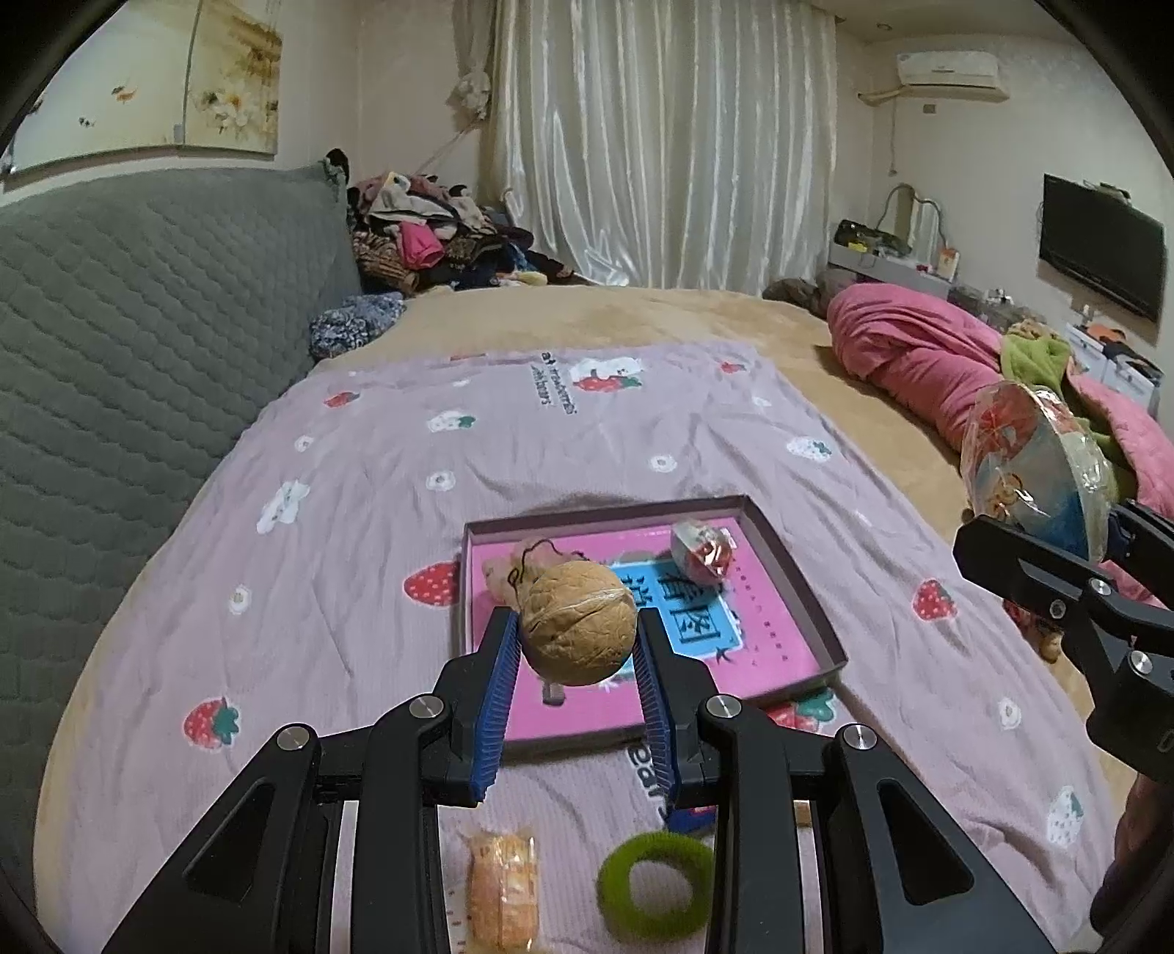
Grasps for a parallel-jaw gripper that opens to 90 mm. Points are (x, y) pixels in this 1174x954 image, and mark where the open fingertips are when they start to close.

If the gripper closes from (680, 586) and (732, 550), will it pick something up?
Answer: Yes

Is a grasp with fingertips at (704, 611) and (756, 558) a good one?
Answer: No

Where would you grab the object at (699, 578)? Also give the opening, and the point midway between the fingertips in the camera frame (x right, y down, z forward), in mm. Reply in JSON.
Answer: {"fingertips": [[666, 534], [726, 594]], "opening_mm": 89, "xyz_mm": [107, 56, 410]}

